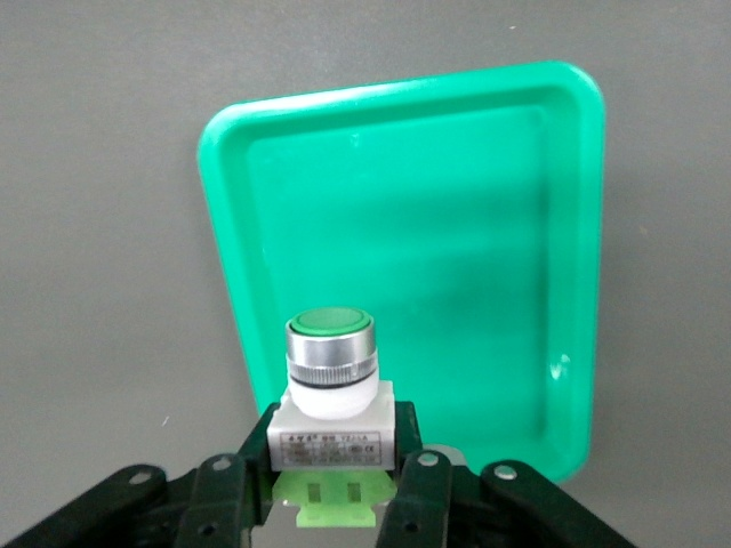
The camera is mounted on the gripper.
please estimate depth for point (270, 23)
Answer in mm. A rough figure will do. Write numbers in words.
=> Two hundred eighty-five millimetres.
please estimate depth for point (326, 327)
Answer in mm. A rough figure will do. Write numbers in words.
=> One hundred thirty-four millimetres.
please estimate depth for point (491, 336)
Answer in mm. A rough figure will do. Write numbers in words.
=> Three hundred fifty-six millimetres.
